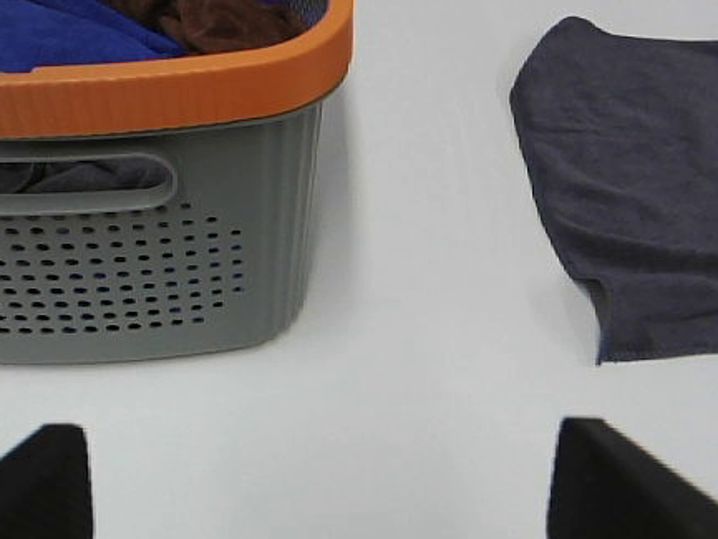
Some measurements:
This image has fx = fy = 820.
Prompt: Find the depth of the grey basket seen at <82, 259>.
1) 5.2 cm
2) 35.1 cm
3) 9.8 cm
4) 18.6 cm
Response: 2

Prompt: Which is at less depth: the surface at <388, 233> or the surface at <206, 148>?
1) the surface at <206, 148>
2) the surface at <388, 233>
Response: 1

Prompt: Estimate the distance from the camera to the towel seen at <698, 186>.
1) 175.0 cm
2) 55.1 cm
3) 98.2 cm
4) 311.9 cm
Response: 2

Prompt: Say how far the towel seen at <698, 186> is from the grey basket seen at <82, 259>.
1) 40.0 cm
2) 86.0 cm
3) 18.6 cm
Response: 1

Prompt: Is the surface at <164, 486> less than 70 cm out from the lens?
1) No
2) Yes
Response: 2

Prompt: How much farther off is the surface at <645, 277> than the surface at <188, 422>?
1) 13.9 cm
2) 4.2 cm
3) 25.2 cm
4) 7.7 cm
Response: 4

Prompt: For this photo, is the surface at <546, 324> or the surface at <218, 446> closer to the camera?
1) the surface at <546, 324>
2) the surface at <218, 446>
Response: 2

